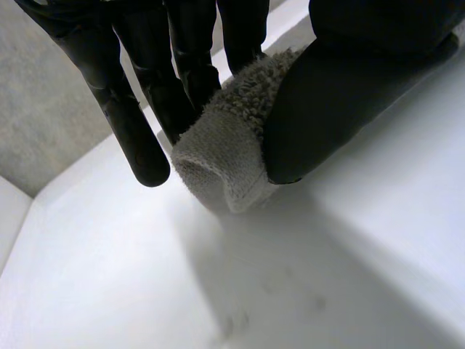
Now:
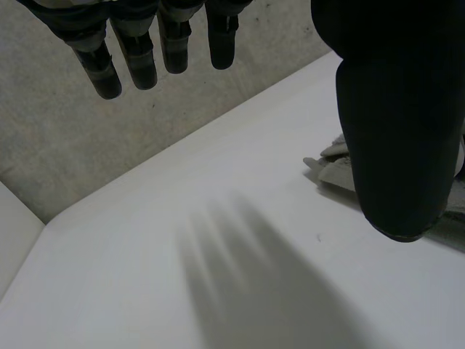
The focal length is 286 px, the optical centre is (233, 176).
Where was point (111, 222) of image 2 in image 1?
[106, 179]
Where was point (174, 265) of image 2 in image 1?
[190, 197]
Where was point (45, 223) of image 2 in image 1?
[32, 197]
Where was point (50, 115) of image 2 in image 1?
[15, 75]
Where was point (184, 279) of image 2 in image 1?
[205, 207]
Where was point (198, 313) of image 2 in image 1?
[230, 232]
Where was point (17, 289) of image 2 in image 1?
[16, 259]
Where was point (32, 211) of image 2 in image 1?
[15, 186]
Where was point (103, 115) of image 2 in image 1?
[76, 71]
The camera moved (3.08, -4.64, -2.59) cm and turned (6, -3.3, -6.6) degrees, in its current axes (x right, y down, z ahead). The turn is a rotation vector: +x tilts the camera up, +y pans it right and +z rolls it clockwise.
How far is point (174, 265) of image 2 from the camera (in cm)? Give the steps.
Match in image 1: (190, 197)
Lens distortion: small
Corrected for the turn = (190, 197) rotated by (-6, 3.3, 6.6) degrees = (202, 223)
Disparity in y = 223 − 265 = -42 px
Pixels from centre = 223 − 176 = 47 px
Depth = (focal length × move down − pixels from centre × move ahead) ÷ disparity = (286 × (-4.64) − 47 × (-2.59)) ÷ (-42) = (-1327.04 − (-121.73)) ÷ (-42) = -1205.31 ÷ (-42) = 28.7 cm
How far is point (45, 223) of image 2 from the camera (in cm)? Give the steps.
Match in image 1: (32, 197)
Lens distortion: small
Corrected for the turn = (32, 197) rotated by (-6, 3.3, 6.6) degrees = (51, 204)
Disparity in y = 204 − 223 = -19 px
Pixels from centre = 204 − 176 = 28 px
Depth = (focal length × move down − pixels from centre × move ahead) ÷ disparity = (286 × (-4.64) − 28 × (-2.59)) ÷ (-19) = (-1327.04 − (-72.52)) ÷ (-19) = -1254.52 ÷ (-19) = 66.0 cm
